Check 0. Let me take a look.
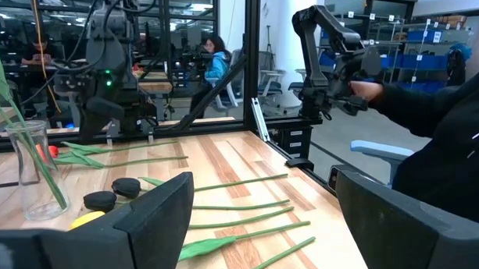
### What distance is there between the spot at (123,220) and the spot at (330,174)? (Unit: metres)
It comes to 0.483 meters.

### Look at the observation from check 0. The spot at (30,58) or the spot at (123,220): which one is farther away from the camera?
The spot at (30,58) is further.

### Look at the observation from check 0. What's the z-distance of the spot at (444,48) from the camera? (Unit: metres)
Roughly 4.485 meters from the viewpoint.

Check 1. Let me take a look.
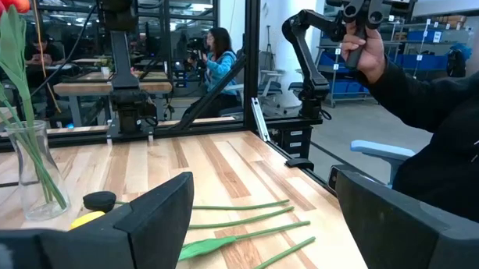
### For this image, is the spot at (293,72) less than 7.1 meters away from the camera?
Yes.

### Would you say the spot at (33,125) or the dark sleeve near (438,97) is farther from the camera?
The dark sleeve near (438,97) sits farther back.

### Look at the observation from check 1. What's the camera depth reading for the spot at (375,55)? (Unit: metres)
Estimated at 0.513 meters.

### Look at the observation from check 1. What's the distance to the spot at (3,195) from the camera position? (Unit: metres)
The camera is 0.487 meters from the spot at (3,195).

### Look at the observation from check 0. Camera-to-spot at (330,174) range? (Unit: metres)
That's 0.495 meters.

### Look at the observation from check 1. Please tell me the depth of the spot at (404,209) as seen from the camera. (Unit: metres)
0.067 meters, roughly.

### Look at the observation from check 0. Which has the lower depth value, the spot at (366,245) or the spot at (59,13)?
Looks like the spot at (366,245).

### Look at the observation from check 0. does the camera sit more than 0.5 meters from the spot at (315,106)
Yes.

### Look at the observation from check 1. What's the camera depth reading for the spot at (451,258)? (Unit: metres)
0.053 meters from the camera.

